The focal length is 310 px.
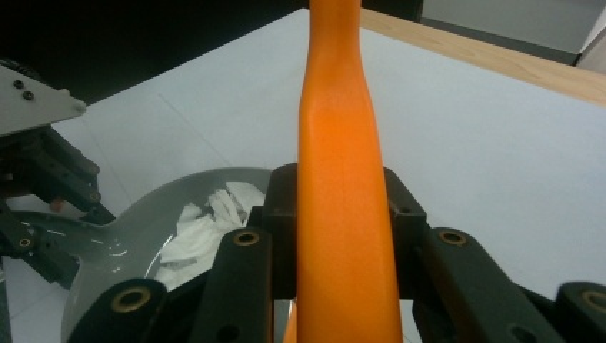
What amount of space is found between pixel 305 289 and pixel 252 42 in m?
0.468

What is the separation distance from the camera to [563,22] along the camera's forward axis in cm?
131.9

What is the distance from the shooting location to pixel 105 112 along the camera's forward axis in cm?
39.1

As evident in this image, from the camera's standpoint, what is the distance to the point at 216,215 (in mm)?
257

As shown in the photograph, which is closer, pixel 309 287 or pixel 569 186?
pixel 309 287

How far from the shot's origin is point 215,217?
0.256m

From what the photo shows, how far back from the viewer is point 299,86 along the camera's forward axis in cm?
38.2

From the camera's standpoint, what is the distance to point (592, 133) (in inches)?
10.97

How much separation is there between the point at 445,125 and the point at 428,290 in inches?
10.77

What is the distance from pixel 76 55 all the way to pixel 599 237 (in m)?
0.582

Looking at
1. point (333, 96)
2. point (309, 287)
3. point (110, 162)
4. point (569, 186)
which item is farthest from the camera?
point (110, 162)

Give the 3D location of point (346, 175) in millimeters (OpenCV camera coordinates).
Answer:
(11, 1, 80)

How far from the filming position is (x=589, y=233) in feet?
0.716

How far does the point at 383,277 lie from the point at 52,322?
0.261m

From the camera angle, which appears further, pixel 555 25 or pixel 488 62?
pixel 555 25

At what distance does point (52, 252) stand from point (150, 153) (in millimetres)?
153

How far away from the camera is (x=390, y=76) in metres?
0.375

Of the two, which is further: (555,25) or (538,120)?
(555,25)

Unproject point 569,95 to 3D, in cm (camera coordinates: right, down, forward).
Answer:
(29.8, -8.5, 34.4)

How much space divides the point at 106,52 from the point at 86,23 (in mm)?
39

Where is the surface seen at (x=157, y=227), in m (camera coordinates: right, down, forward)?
(-0.116, 0.046, 0.248)

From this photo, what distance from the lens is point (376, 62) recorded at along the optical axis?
39.9 cm

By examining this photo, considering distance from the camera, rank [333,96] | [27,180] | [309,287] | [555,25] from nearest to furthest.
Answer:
[309,287] < [333,96] < [27,180] < [555,25]
